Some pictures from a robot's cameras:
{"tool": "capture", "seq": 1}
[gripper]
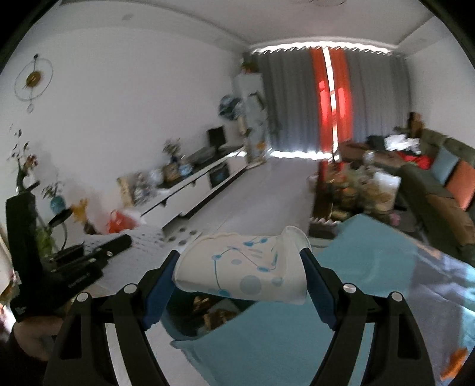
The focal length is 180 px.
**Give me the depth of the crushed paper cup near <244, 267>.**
Approx. 0.09 meters

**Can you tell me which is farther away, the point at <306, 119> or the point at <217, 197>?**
The point at <306, 119>

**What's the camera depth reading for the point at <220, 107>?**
Approx. 2.83 meters

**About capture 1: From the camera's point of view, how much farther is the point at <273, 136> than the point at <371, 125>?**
Approx. 1.04 meters

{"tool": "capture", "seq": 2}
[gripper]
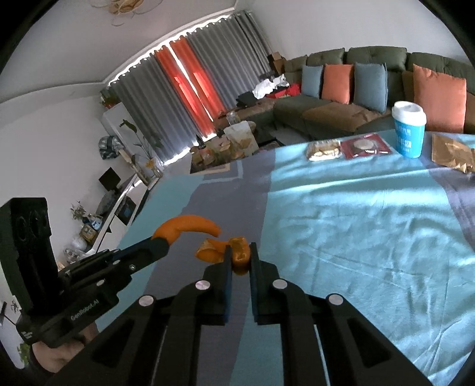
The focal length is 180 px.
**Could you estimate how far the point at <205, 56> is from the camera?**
Approx. 2.64 meters

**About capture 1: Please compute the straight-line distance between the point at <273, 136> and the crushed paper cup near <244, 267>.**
Approx. 3.87 meters

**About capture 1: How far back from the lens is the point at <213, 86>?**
Approx. 2.52 meters

